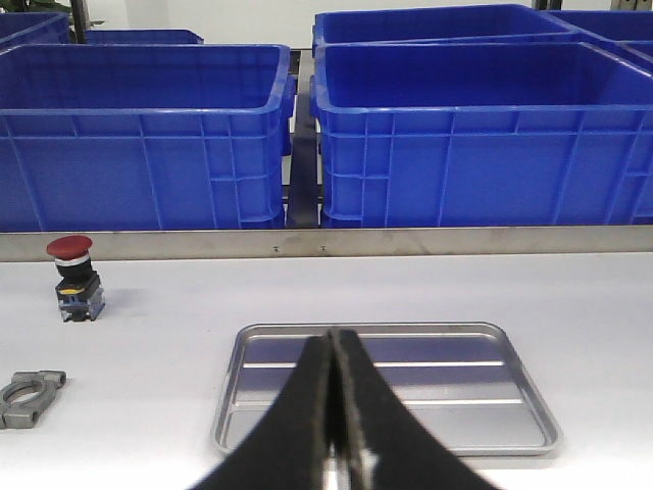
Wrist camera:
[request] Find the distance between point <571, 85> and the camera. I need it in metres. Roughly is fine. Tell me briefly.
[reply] The z-distance from the camera to point <571, 85> is 0.81m.
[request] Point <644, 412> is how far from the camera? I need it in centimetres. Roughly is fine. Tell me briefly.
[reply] Measured from the camera, point <644, 412> is 37cm away.
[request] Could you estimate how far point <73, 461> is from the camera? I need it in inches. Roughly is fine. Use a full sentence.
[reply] From where the picture was taken, point <73, 461> is about 13in away.
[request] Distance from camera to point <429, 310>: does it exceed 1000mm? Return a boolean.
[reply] False
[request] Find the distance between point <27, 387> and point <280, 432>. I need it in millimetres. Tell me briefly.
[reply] Taking depth into account, point <27, 387> and point <280, 432> are 397mm apart.
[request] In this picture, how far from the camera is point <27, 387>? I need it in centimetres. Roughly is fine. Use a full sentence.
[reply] Relative to the camera, point <27, 387> sits at a depth of 39cm.
